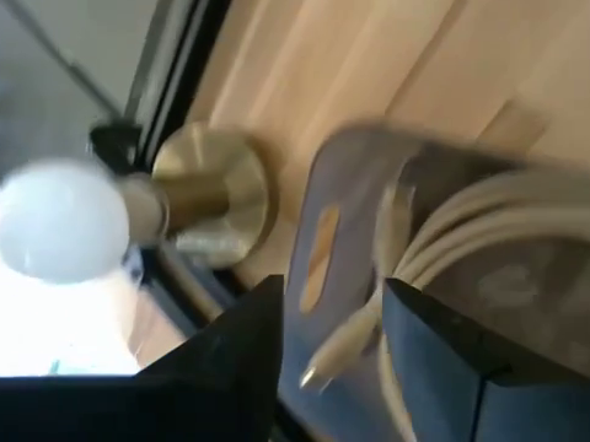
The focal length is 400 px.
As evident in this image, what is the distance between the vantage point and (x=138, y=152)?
0.33 metres

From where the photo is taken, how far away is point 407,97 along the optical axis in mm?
226

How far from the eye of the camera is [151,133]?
1.062ft

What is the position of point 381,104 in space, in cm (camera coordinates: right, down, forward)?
(5.1, -6.9, 23.5)

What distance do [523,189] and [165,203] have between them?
19.4 centimetres

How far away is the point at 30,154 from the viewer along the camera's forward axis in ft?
7.38

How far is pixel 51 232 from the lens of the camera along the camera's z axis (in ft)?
0.59

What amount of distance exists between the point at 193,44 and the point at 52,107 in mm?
2198

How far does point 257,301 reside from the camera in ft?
0.29

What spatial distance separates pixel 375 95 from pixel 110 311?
0.33 meters

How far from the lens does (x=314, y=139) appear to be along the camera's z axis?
26.2 cm

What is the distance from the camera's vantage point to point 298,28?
0.848ft

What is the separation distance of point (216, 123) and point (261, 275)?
12.1cm

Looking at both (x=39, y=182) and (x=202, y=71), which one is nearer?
(x=39, y=182)

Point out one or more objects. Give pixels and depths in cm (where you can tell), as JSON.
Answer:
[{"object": "beige cable coil", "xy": [491, 233]}, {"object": "brass-based white lamp", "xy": [209, 198], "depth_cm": 26.9}]

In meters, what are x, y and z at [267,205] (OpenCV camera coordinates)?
(-0.019, -0.011, 0.275)

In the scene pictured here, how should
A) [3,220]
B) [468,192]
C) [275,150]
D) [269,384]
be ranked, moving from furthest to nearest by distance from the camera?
[275,150] → [468,192] → [3,220] → [269,384]

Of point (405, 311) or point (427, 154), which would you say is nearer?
point (405, 311)
